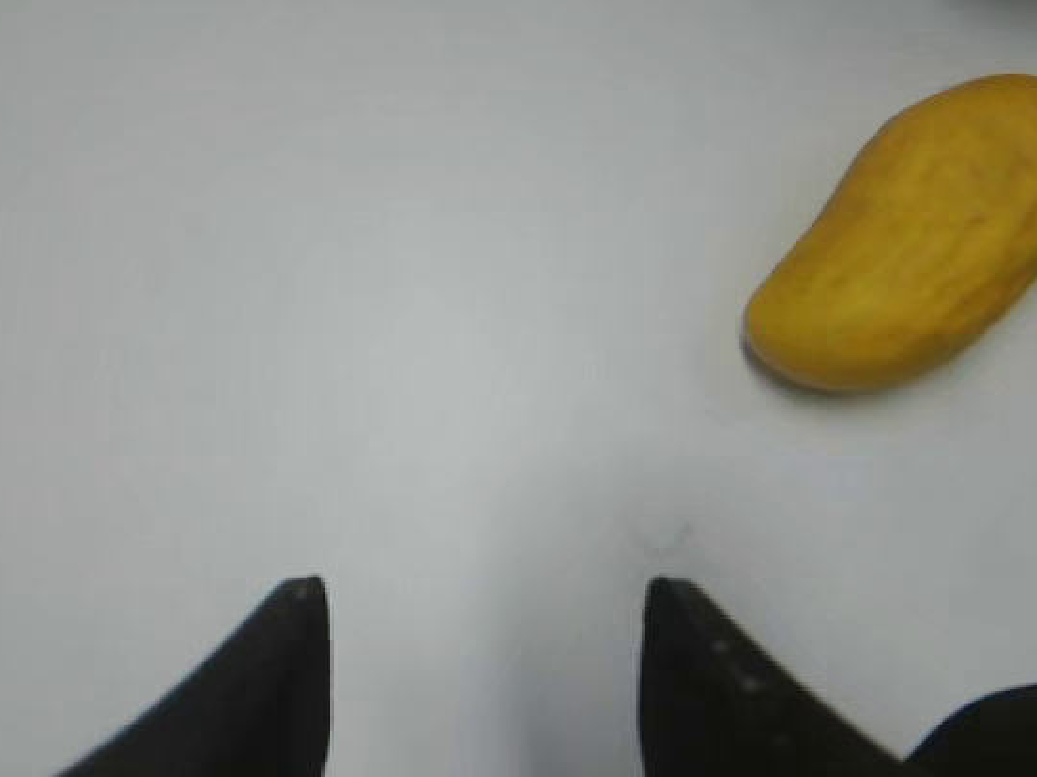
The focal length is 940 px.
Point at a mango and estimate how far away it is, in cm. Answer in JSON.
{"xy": [915, 231], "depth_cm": 25.0}
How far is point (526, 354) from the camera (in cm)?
29.5
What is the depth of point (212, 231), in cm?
30.8
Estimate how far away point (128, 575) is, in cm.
28.8
